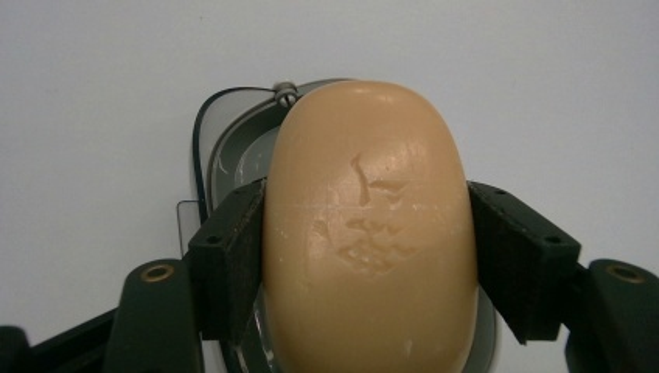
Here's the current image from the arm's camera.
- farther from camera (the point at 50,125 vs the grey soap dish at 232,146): The point at 50,125
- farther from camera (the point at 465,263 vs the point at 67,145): The point at 67,145
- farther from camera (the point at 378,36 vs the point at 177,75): The point at 378,36
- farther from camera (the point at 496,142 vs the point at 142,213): The point at 496,142
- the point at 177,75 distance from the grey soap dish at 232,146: 0.091 m
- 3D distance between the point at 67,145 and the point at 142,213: 0.058 m
